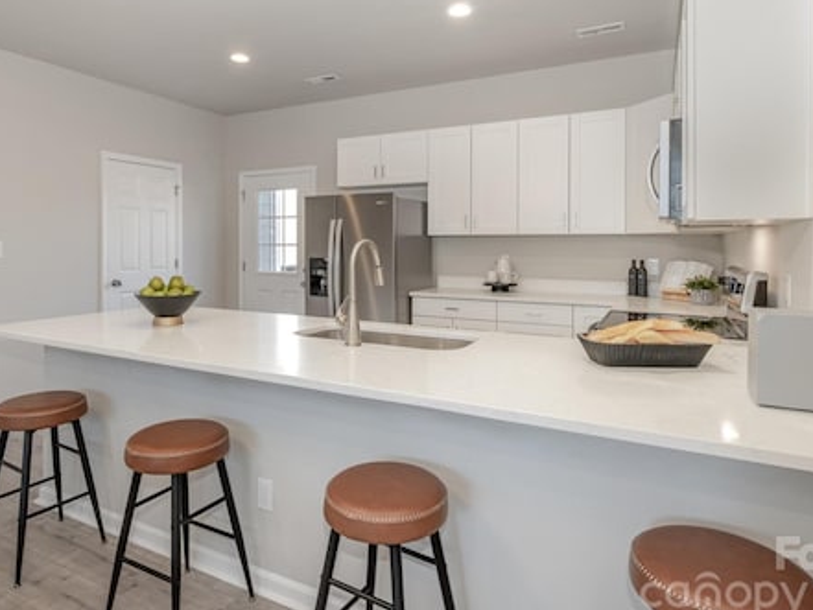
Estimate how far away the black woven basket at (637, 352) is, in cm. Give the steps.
Edge pixels: (582, 348), (708, 354)
Physical size ≈ 35.7 cm
Size in the image = √((708 − 582)² + (354 − 348)²) = 126 px
Focal length ≈ 520 px
Depth = focal length × physical size ÷ size in the image = 520 × 35.7 ÷ 126 = 147.3 cm
